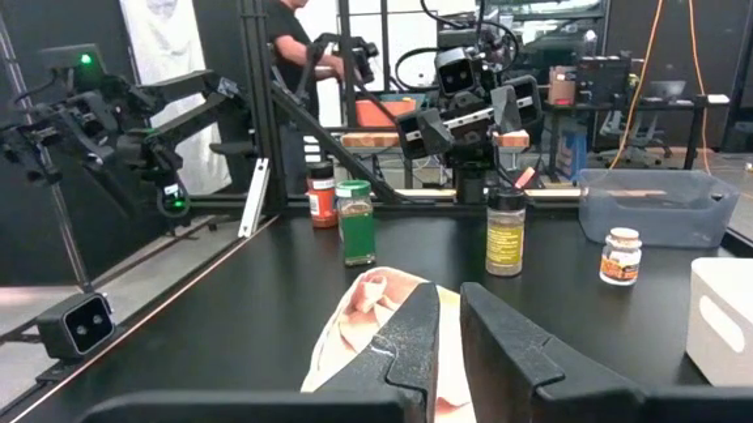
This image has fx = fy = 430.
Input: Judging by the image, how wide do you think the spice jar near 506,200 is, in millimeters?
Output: Approximately 42 millimeters.
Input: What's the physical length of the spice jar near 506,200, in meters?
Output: Around 0.107 meters, longest side.
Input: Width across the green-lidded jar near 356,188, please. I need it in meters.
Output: I'd say 0.042 meters.
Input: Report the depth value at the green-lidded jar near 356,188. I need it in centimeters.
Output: The green-lidded jar near 356,188 sits about 54.2 centimeters away.
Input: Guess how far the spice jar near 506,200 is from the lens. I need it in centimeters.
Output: 50.3 centimeters from the camera.
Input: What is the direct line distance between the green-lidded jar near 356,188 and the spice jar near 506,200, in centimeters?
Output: Best guess: 18.8 centimeters.
